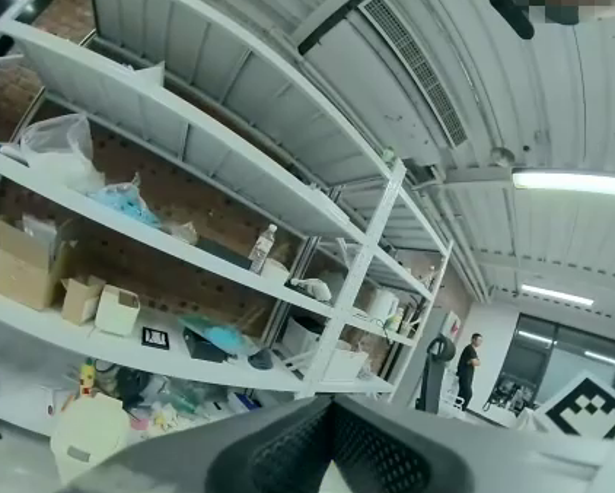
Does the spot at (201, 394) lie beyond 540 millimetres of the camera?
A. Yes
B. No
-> A
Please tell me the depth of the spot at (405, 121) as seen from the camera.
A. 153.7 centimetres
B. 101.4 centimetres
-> A
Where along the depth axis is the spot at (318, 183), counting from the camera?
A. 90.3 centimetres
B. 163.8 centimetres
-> B
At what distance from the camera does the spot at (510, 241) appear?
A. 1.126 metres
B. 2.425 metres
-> B
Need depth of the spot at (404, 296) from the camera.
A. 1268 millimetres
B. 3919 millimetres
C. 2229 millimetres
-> C
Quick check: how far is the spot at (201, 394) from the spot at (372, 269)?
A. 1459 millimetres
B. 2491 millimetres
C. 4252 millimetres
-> A
